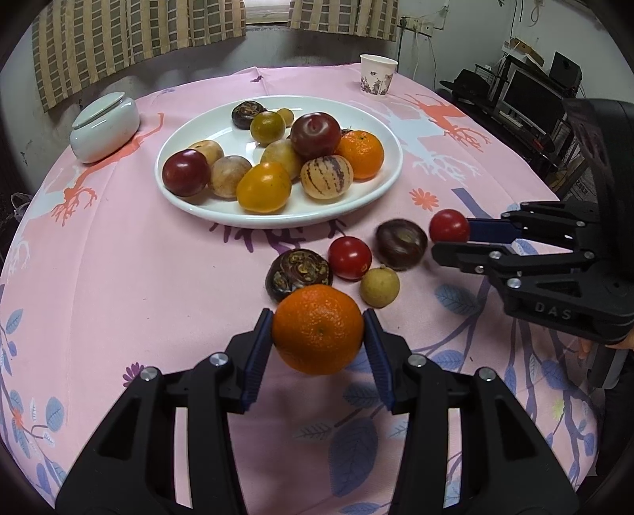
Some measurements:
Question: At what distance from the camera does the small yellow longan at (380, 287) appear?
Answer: 0.148 m

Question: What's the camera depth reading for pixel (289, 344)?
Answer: 0.102 m

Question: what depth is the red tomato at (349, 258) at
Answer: 0.157 m

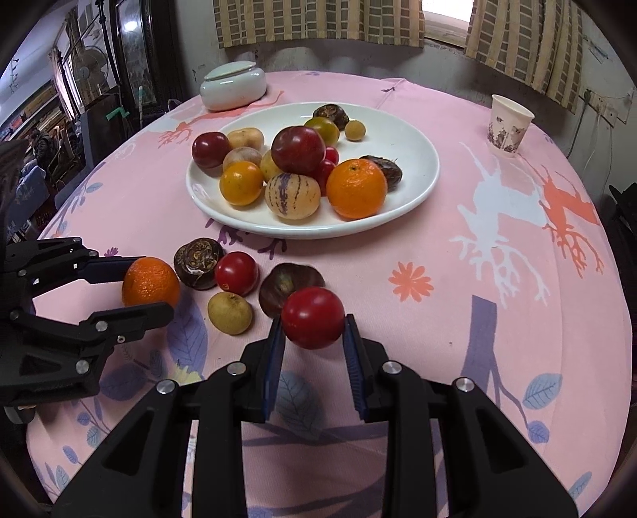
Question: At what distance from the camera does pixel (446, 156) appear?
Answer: 0.257 m

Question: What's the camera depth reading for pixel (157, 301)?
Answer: 0.121 m

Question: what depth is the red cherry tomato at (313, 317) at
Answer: 0.106 m

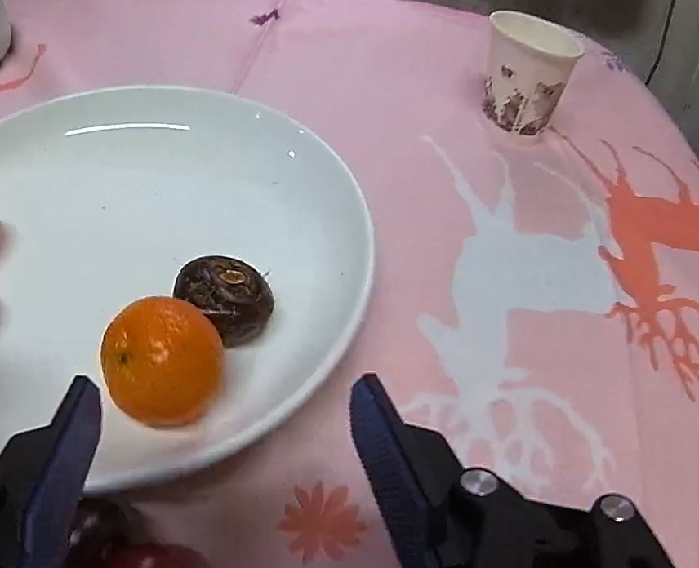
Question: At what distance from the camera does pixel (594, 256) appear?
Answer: 0.285 m

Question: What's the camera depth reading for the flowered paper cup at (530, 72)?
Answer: 0.307 m

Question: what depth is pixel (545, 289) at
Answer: 0.266 m

